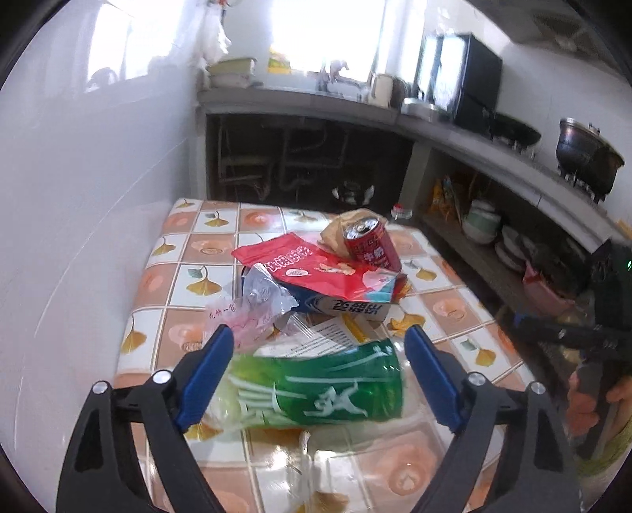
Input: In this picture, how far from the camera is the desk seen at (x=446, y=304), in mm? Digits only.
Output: 362
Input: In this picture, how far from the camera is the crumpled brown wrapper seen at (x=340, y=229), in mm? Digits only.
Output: 362
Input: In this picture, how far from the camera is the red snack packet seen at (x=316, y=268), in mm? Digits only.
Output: 312
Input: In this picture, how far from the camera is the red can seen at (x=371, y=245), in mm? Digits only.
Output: 322
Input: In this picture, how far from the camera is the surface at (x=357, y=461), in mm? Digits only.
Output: 168
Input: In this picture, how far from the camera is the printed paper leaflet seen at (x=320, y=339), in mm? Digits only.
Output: 242
